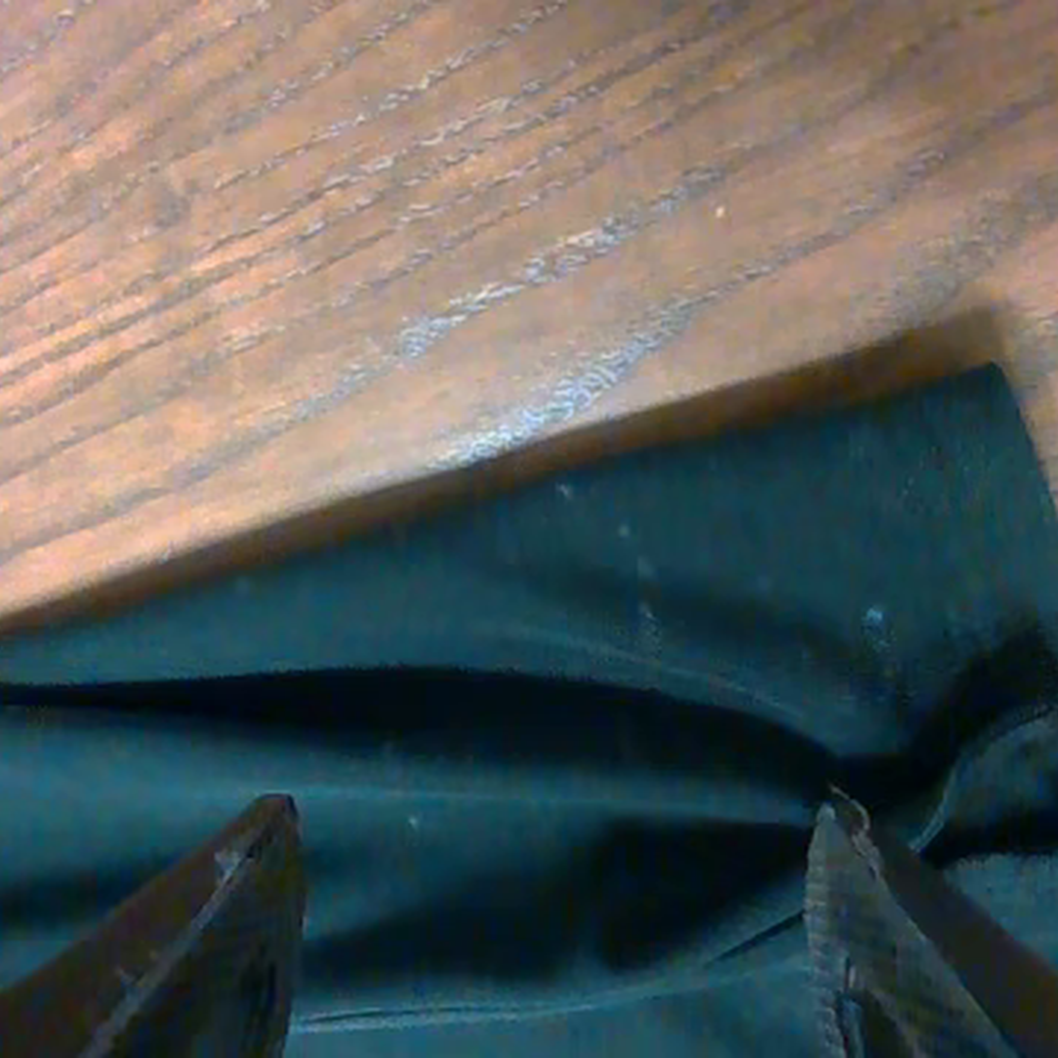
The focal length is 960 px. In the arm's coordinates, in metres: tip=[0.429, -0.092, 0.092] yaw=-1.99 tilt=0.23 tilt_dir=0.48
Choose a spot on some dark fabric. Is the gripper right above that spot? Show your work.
Dark fabric: at (556, 689)
Spot straight below the gripper: (650, 565)
Error right in the picture: about -0.019 m
Error up in the picture: about -0.029 m
Picture right, in the arm's axes = (cos(yaw), sin(yaw)) = (cos(-1.99), sin(-1.99)) = (-0.407, -0.913)
Picture up, in the arm's axes = (-sin(yaw), cos(yaw)) = (0.913, -0.407)
Move = error right * picture right + error up * picture up = -0.019 * (-0.407, -0.913) + (-0.029) * (0.913, -0.407) = (-0.019, 0.029) m
Goal = tip + move = (0.429, -0.092) + (-0.019, 0.029) = (0.410, -0.063) m
Length of the move = sqrt((-0.019)^2 + 0.029^2) = 0.035 m
Lined up (within 0.02 m)? 0.035 >= 0.02, so no
